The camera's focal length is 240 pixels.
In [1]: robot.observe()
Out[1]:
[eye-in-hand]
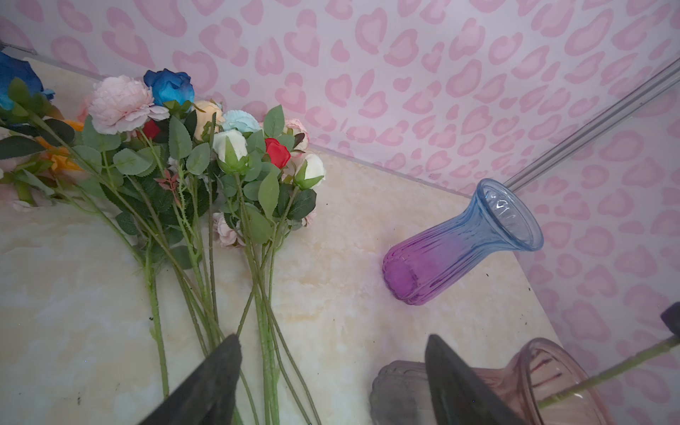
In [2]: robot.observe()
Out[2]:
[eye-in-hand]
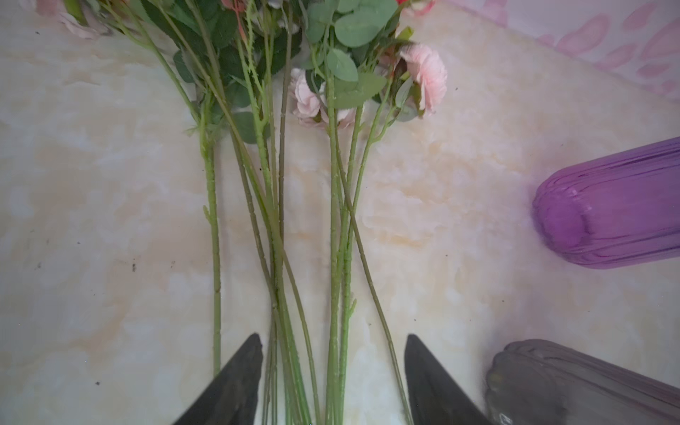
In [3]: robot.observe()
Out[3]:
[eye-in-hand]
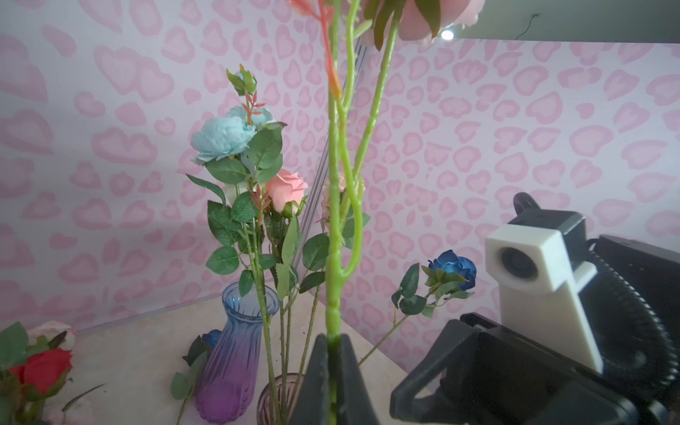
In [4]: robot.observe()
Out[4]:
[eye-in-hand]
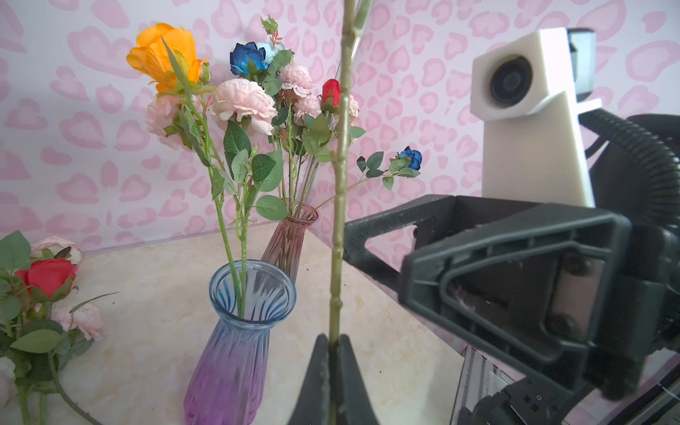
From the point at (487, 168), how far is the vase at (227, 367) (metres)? The estimated distance from the vase at (227, 367) to the point at (487, 168) is 0.330m.
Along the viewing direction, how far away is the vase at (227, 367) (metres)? The depth of the vase at (227, 367) is 0.289m.
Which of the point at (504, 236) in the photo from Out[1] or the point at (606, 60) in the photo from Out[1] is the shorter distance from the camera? Of the point at (504, 236) in the photo from Out[1] and the point at (606, 60) in the photo from Out[1], nearest the camera position is the point at (504, 236) in the photo from Out[1].
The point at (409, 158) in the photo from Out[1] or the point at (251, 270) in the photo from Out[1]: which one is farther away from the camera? Depth comparison of the point at (409, 158) in the photo from Out[1] and the point at (251, 270) in the photo from Out[1]: the farther is the point at (409, 158) in the photo from Out[1].
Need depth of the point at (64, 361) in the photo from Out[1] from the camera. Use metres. Along the camera's viewing axis, the point at (64, 361) in the photo from Out[1] is 0.224m out.
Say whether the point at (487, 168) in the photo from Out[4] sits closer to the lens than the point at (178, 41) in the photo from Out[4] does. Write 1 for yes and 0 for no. 1
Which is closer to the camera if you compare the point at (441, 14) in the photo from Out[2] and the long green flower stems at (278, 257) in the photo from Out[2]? Looking at the point at (441, 14) in the photo from Out[2] and the long green flower stems at (278, 257) in the photo from Out[2], what sits nearer the lens is the long green flower stems at (278, 257) in the photo from Out[2].
